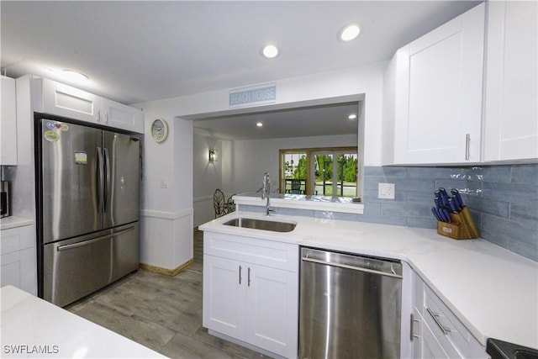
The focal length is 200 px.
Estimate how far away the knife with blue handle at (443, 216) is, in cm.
145.9
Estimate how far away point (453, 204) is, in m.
1.425
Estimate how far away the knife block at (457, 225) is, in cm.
137.2
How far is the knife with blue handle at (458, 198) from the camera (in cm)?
142.5
